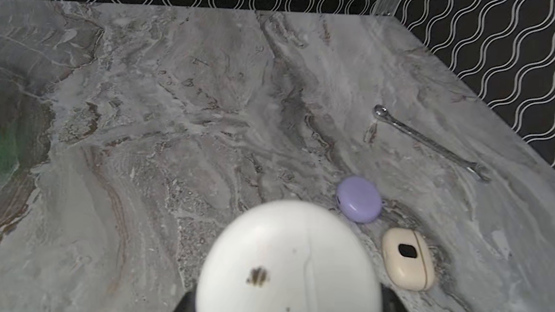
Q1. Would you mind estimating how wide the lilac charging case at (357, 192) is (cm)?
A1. approx. 4.7 cm

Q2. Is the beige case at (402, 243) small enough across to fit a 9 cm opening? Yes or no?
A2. yes

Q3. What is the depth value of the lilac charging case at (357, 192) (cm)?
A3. approx. 34.3 cm

